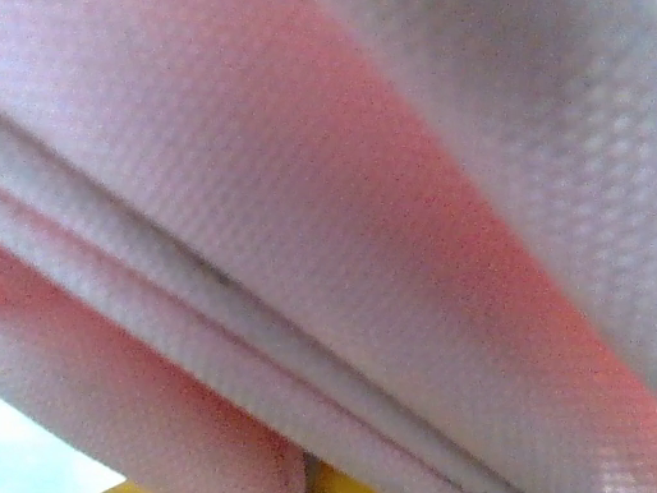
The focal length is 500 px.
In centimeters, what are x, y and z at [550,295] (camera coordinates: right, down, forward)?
(2.7, 0.6, 6.2)

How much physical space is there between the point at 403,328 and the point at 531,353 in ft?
0.052

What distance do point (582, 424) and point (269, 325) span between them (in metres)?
0.040

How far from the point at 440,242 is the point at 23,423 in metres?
0.139

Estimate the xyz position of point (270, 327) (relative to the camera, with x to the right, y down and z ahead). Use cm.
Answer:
(-0.7, 1.0, 5.9)

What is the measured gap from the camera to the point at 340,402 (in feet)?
0.196

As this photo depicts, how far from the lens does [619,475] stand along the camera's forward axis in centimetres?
6.2

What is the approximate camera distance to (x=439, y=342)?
6.1cm

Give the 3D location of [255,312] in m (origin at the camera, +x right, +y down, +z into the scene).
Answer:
(-0.009, 0.008, 0.058)

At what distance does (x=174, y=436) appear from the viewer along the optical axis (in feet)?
0.205

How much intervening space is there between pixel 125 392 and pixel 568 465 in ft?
0.184

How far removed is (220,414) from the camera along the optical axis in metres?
0.064

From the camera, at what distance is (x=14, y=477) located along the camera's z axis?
13.9 centimetres

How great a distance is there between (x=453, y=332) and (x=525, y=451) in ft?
0.057

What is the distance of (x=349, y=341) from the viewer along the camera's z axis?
60 millimetres

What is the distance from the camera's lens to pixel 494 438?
62mm

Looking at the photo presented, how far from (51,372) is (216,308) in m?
0.025

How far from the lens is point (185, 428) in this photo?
63mm
